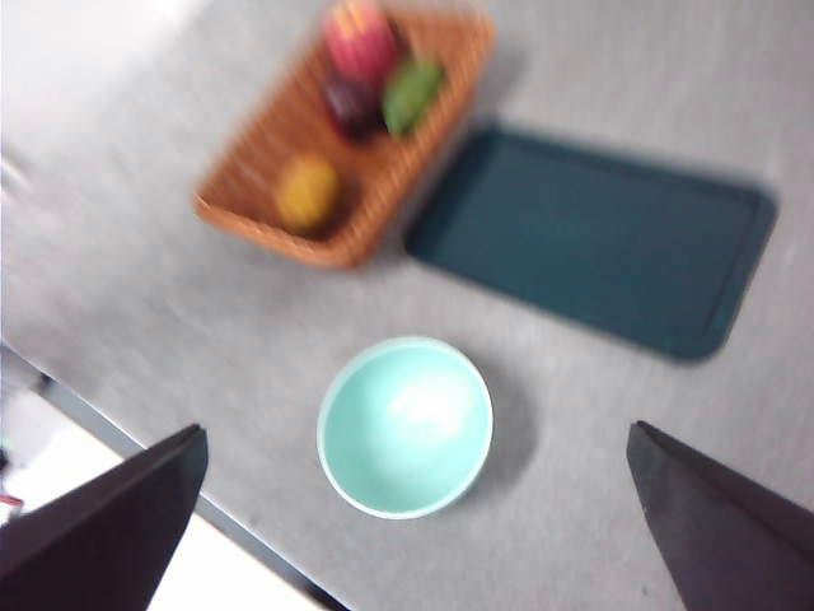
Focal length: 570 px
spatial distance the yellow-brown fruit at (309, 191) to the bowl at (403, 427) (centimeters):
22
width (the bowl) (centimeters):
12
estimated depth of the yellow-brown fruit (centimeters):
51
